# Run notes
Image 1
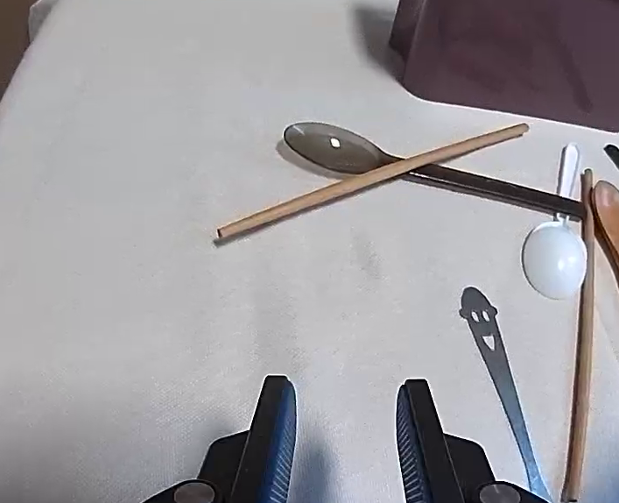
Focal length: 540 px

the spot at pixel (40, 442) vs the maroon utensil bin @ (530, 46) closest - The spot at pixel (40, 442).
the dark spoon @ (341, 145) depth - 26.4 cm.
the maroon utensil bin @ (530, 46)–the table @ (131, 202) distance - 23.9 cm.
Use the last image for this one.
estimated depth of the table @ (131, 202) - 22.9 cm.
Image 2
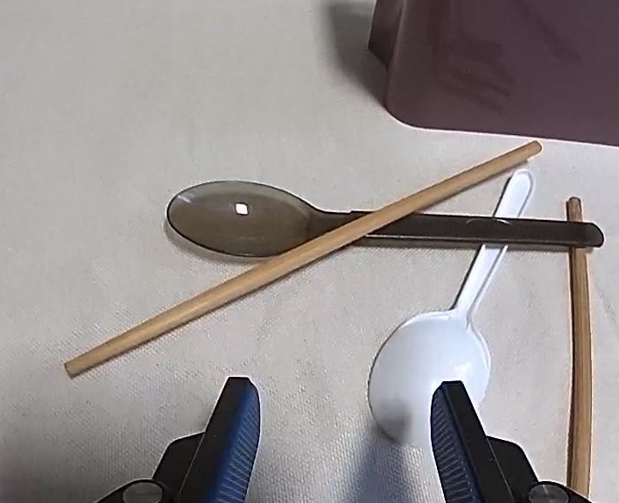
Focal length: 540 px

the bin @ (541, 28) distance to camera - 19.3 cm.
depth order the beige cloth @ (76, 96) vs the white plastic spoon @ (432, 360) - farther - The beige cloth.
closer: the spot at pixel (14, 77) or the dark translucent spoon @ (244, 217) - The dark translucent spoon @ (244, 217).
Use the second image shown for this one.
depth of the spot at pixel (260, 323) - 16.7 cm.
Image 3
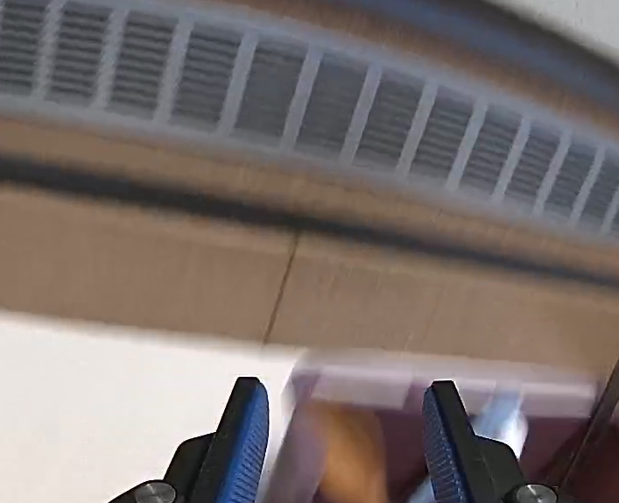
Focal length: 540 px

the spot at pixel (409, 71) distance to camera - 30.4 cm.
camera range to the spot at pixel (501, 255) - 38.8 cm.
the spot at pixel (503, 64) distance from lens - 31.2 cm.
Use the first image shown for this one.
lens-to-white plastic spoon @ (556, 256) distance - 23.8 cm.
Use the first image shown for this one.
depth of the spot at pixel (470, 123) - 30.9 cm.
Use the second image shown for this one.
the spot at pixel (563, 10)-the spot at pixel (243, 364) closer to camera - The spot at pixel (243, 364).
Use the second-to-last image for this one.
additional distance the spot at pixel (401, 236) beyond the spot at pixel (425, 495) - 5.0 cm.
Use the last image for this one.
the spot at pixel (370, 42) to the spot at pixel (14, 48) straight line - 20.6 cm.
